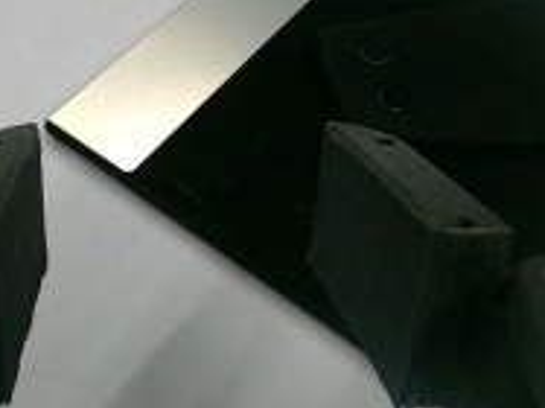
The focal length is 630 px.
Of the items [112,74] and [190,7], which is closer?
[112,74]

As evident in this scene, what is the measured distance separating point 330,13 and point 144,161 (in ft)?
0.268

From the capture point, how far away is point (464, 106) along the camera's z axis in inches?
7.23

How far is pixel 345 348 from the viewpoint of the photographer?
14.4 cm

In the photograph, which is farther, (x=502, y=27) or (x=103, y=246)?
(x=502, y=27)

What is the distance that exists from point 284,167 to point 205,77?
0.125ft

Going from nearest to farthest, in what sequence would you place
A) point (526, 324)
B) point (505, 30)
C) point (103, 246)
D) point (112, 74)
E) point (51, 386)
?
point (526, 324), point (51, 386), point (103, 246), point (112, 74), point (505, 30)

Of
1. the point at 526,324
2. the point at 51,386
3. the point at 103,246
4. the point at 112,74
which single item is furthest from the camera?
the point at 112,74

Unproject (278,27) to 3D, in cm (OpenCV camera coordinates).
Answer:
(0.1, -5.4, 19.9)

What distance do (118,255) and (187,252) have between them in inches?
0.66

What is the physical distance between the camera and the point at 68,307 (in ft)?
0.448

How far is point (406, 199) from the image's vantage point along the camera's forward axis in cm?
8.8

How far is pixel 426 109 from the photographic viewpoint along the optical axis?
7.12 inches

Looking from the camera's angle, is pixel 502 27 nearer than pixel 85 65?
No

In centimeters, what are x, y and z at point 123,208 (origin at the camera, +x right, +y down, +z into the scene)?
(-3.7, 0.1, 15.4)

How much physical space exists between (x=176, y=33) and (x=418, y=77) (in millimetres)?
71

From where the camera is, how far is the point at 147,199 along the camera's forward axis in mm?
156

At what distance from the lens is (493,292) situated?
0.084 meters

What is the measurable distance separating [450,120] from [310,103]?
1.44 inches

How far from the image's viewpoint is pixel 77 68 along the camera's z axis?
178 mm

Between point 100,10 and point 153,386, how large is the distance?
12.1 centimetres

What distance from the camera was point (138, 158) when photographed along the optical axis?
0.531 ft

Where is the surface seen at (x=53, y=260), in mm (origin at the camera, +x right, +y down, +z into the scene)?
(-51, 13, 142)
